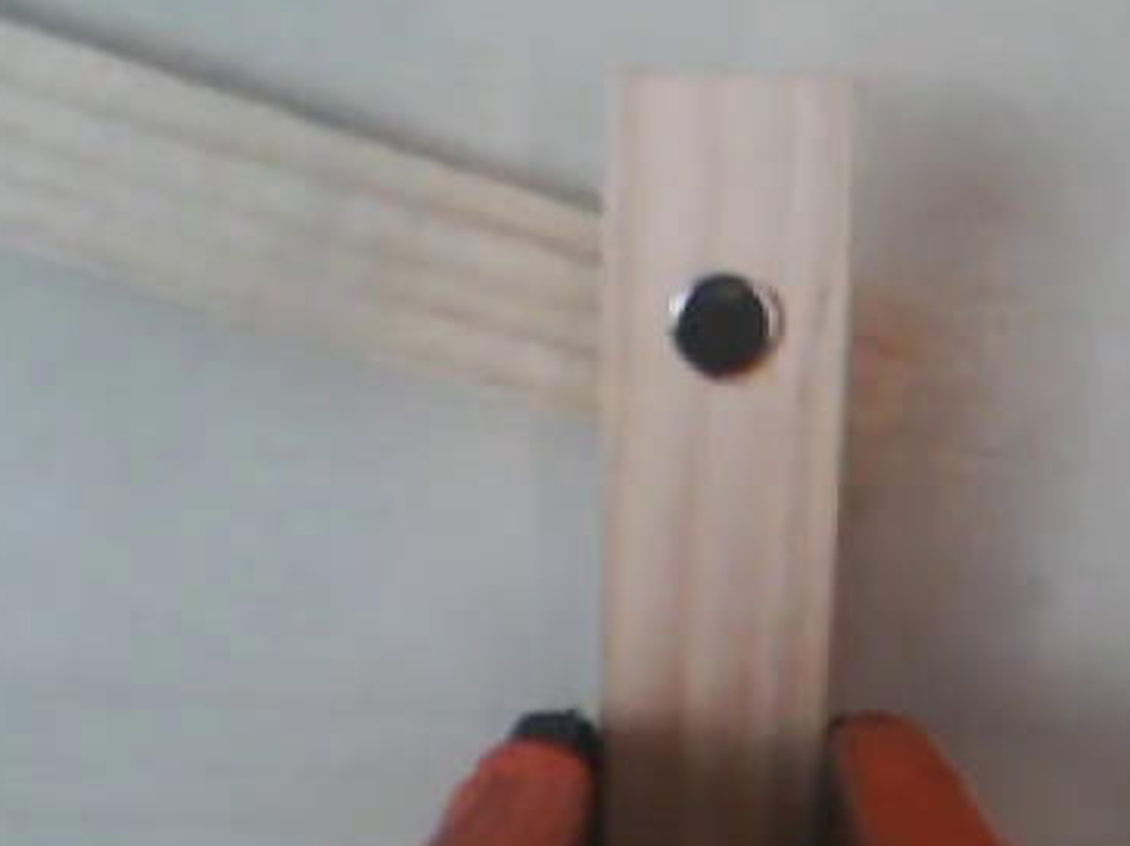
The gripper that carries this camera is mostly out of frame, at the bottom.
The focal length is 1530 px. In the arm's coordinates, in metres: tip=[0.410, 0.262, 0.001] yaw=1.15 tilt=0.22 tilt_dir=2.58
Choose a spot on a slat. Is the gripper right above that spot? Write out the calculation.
Slat: pixel (733, 172)
Spot straight below the gripper: (708, 756)
Offset right in the image ≈ -0.001 m
Offset up in the image ≈ 0.050 m
Image right, in the arm's axes = (cos(yaw), sin(yaw)) = (cos(1.15), sin(1.15)) = (0.408, 0.913)
Image up, in the arm's axes = (-sin(yaw), cos(yaw)) = (-0.913, 0.408)
Move = offset right × image right + offset up × image up = -0.001 × (0.408, 0.913) + 0.050 × (-0.913, 0.408) = (-0.046, 0.019) m
New position = tip + move = (0.410, 0.262) + (-0.046, 0.019) = (0.364, 0.281) m
Distance to move = √((-0.046)² + 0.019²) = 0.050 m
Lined up (within 0.02 m)? 0.050 ≥ 0.02, so no
